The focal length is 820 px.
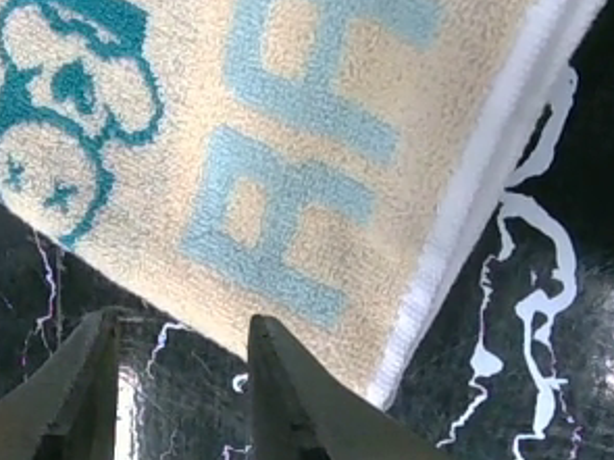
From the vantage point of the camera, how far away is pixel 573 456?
0.634ft

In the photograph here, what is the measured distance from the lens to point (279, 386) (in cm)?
10.9

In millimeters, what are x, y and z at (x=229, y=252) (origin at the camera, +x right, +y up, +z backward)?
(-19, -6, -198)

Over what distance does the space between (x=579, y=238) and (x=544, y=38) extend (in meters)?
0.044

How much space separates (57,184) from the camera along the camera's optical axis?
21.4cm

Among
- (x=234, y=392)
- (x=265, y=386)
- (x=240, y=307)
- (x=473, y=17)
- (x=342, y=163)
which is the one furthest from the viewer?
(x=234, y=392)

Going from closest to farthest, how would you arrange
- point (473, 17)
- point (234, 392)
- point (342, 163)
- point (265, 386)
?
point (265, 386) < point (473, 17) < point (342, 163) < point (234, 392)

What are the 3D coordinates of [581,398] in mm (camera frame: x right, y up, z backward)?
(59, -37, -188)

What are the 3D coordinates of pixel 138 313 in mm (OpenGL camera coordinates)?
(-50, -25, -237)

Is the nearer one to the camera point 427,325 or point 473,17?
point 473,17

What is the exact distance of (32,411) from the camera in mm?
95

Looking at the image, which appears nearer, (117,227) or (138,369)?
(117,227)

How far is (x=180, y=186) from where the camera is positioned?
0.198 metres

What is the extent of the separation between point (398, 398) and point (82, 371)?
0.373 feet

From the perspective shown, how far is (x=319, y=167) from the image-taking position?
181 mm

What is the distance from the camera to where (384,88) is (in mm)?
169

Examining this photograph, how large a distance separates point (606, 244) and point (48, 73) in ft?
0.450

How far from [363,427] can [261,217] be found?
101 mm

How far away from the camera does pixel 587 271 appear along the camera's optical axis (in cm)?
17.8

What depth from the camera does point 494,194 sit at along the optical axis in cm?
17.3

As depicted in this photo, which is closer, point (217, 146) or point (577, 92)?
point (577, 92)

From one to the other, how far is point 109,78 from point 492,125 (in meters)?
0.092

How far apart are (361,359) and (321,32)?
7.4cm
